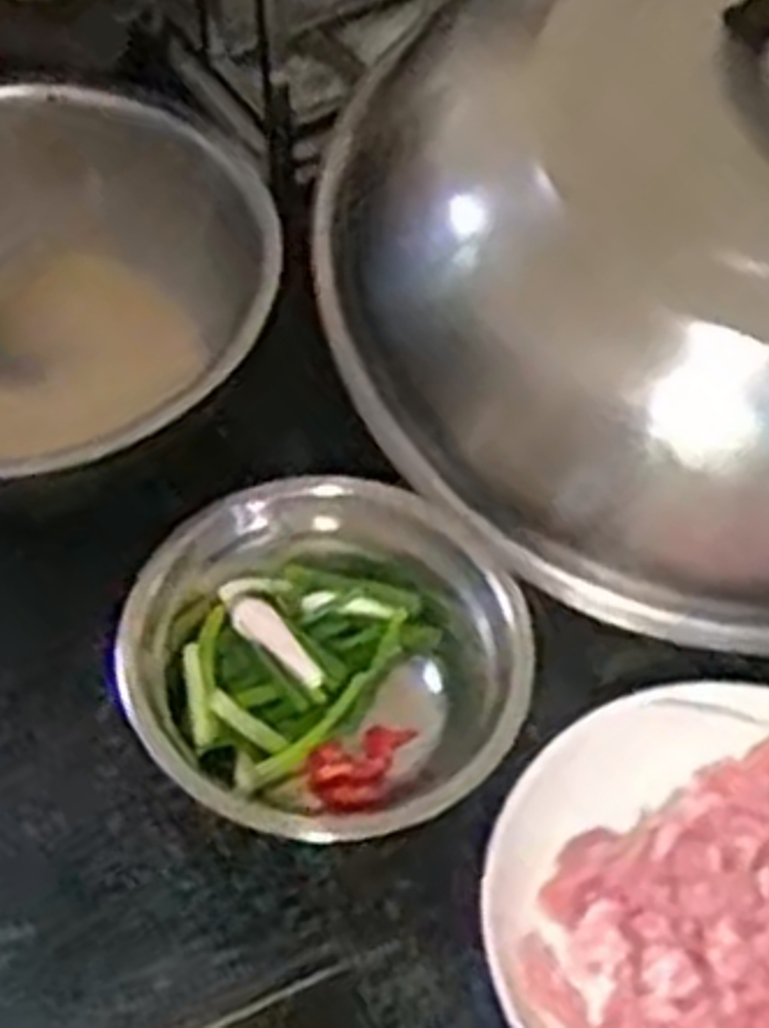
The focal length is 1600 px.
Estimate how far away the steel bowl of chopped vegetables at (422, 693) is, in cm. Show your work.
Edges: (111, 659), (536, 659)
Actual span ≈ 16.8 cm
Span in the image = 536 - 111 = 425 px
Depth = focal length × actual span / span in the image = 1600 × 16.8 / 425 = 63.2 cm
